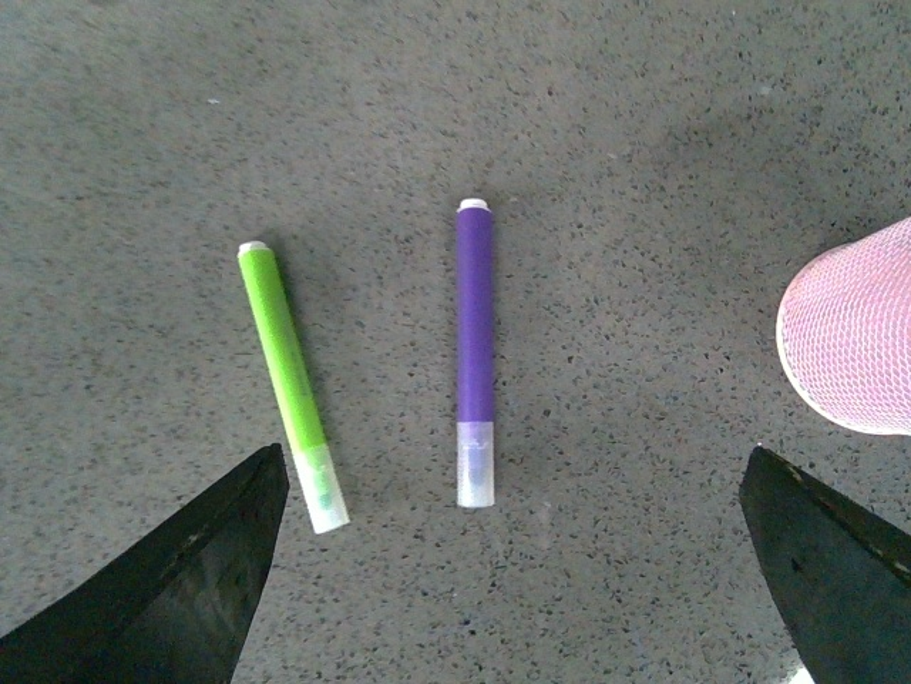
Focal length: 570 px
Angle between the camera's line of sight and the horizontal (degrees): 80
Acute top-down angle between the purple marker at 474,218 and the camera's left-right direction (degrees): 90
